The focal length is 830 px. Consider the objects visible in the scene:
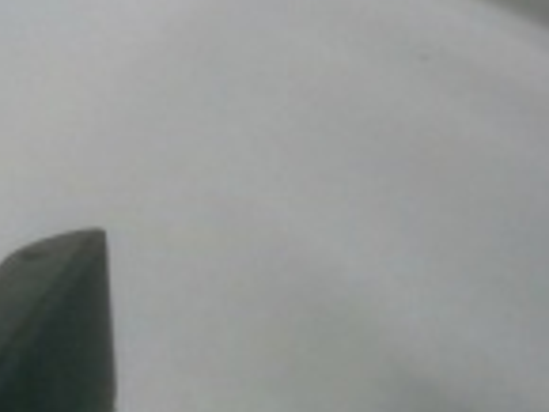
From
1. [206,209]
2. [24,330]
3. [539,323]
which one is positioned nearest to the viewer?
[24,330]

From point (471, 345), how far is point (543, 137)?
49 mm

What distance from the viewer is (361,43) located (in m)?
0.188

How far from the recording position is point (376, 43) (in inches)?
7.39

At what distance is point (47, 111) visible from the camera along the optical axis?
190 mm

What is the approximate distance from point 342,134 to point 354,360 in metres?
0.051

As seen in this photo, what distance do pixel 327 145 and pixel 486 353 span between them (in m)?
0.055

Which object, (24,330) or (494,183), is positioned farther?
(494,183)

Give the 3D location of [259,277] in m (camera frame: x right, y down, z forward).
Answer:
(-0.003, 0.014, 0.162)

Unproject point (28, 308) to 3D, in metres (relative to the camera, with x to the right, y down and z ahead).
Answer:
(-0.023, 0.010, 0.078)

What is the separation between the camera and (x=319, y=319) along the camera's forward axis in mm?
155

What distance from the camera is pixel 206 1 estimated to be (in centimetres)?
20.1

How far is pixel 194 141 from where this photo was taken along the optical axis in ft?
0.591

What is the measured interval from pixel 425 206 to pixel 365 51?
0.139 feet

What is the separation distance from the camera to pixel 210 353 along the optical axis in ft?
0.507

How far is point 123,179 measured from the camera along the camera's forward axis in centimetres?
17.8

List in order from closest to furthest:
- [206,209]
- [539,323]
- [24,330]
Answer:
[24,330], [539,323], [206,209]

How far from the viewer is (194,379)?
15.2cm

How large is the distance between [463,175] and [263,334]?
0.052 metres

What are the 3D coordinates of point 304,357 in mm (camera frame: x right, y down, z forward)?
(6, 28, 152)

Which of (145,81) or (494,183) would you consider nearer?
(494,183)

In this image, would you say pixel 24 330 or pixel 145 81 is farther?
pixel 145 81
